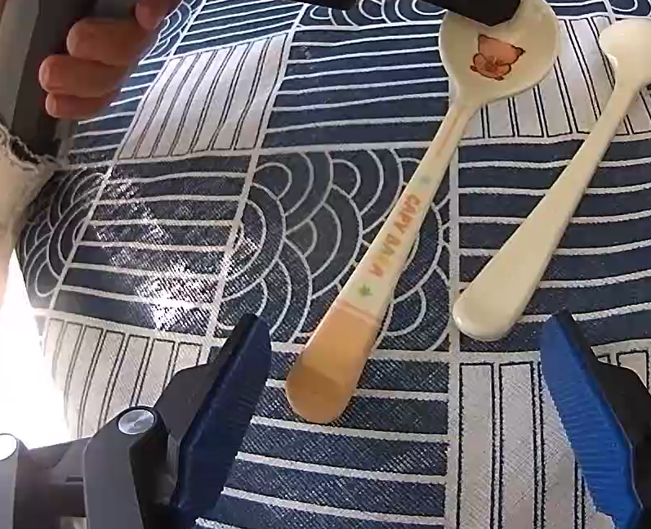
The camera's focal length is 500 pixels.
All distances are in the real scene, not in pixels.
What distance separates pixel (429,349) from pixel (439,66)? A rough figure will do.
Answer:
Close to 12 cm.
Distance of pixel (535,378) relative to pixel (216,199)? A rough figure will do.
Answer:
That's roughly 12 cm.
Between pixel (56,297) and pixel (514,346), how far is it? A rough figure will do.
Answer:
roughly 16 cm
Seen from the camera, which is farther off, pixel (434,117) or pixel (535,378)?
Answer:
Pixel (434,117), it's more distant.
